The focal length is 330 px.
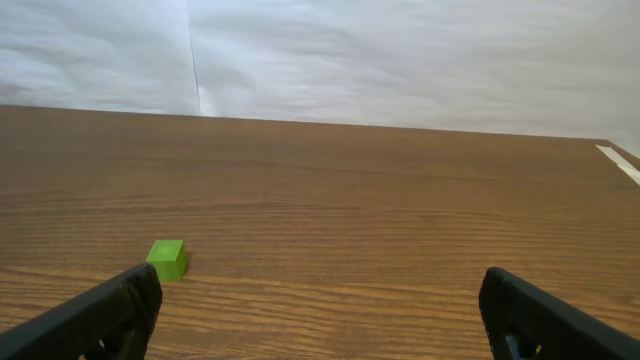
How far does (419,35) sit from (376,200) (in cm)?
31.2

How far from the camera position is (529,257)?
35.5 cm

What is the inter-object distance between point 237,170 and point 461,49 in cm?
43.0

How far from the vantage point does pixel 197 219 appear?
380 millimetres

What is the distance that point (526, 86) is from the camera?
592 mm

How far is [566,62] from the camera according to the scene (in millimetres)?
568

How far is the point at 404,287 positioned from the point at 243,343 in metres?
0.15

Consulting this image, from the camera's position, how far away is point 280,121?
2.070 feet

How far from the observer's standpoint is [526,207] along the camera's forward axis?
17.15 inches

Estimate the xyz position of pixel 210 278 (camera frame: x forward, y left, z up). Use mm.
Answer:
(308, 102, -89)

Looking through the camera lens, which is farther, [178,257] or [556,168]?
[556,168]

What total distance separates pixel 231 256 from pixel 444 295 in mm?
211

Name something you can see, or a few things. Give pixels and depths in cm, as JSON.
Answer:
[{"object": "plain white backdrop", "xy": [401, 60], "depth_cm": 57.3}]

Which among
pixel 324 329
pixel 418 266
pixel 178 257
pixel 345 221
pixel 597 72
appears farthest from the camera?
pixel 597 72

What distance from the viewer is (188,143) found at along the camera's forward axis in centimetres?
53.7

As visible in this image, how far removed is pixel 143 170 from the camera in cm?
46.3

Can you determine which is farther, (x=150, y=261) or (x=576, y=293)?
(x=576, y=293)

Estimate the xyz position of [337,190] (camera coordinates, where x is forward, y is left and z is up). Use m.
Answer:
(0.446, -0.026, -0.009)
